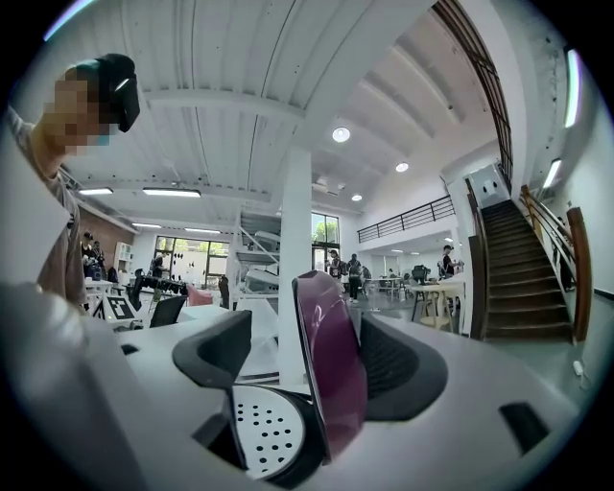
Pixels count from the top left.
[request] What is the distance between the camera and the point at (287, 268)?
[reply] That's 127.9 cm.
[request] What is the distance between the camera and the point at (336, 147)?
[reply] That's 511.1 cm.
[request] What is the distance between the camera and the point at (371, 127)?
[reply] That's 422.0 cm.
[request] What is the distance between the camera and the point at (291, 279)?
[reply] That's 124.7 cm.
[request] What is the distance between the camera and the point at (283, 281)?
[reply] That's 127.8 cm.
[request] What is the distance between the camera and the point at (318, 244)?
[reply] That's 784.8 cm.
